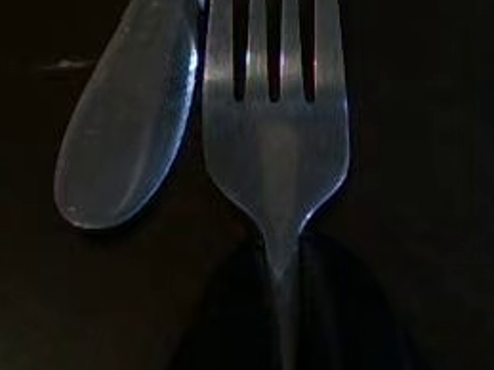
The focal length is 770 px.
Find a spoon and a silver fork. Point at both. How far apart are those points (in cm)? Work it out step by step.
Spoon: pixel (128, 119), depth: about 11.9 cm
Silver fork: pixel (277, 153), depth: about 11.3 cm
Offset across the image: about 2.3 cm
Depth offset = 11.9 - 11.3 = 0.6 cm
Straight-line distance = sqrt(offset across the image^2 + depth offset^2) = sqrt(2.3^2 + 0.6^2) = 2.4 cm
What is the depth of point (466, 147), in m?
0.117
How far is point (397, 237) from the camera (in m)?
0.109
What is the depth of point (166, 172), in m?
0.117
